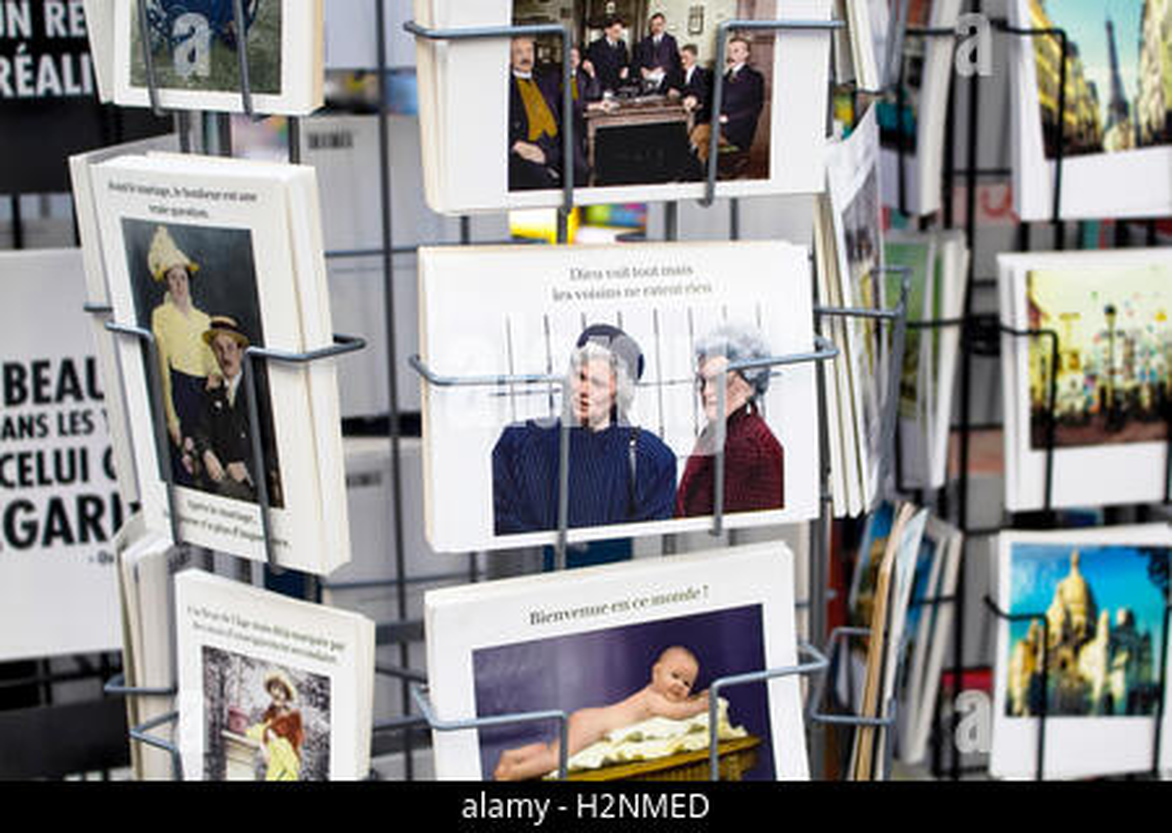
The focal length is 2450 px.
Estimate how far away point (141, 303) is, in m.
0.893
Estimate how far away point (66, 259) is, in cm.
111.7
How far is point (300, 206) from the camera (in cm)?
84.7
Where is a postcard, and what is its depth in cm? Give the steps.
Position in the image: (204, 331)
Opposite edges: (183, 160), (287, 566)
Size in pixels = √((287 − 183)² + (566 − 160)²) = 419 px
True size ≈ 15.0 cm
Distance from the camera = focal length × true size ÷ size in pixels = 2450 × 15.0 ÷ 419 = 87.7 cm
